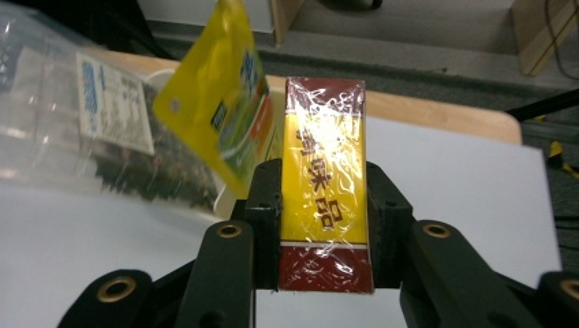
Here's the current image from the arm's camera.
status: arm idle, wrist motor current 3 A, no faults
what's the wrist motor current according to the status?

the wrist motor current is 3 A.

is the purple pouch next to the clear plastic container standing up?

the pouch is yellow, not purple

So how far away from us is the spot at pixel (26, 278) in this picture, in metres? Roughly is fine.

About 0.31 meters from the camera.

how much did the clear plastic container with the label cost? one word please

unknown

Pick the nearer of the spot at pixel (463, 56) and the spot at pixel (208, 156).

Going with the spot at pixel (208, 156).

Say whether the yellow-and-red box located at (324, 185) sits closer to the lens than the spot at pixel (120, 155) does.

yes

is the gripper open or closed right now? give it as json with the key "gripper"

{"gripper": "closed"}

